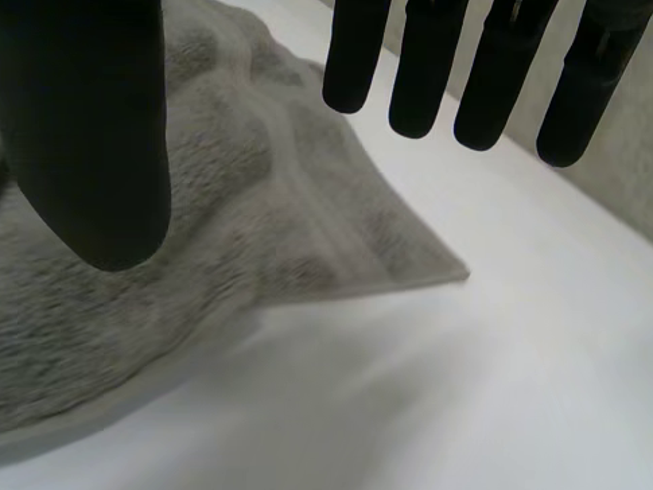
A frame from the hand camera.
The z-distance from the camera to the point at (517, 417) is 0.242 m.
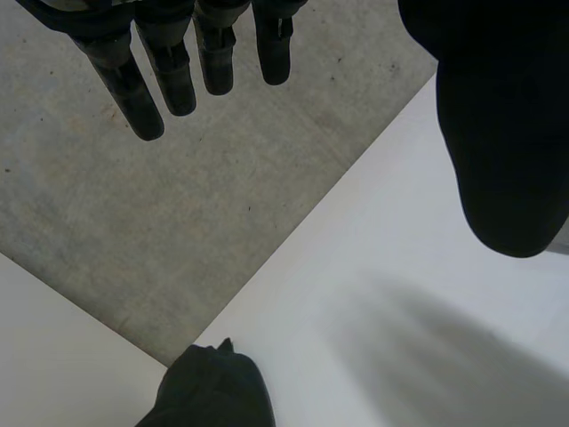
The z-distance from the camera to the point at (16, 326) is 0.531 m.
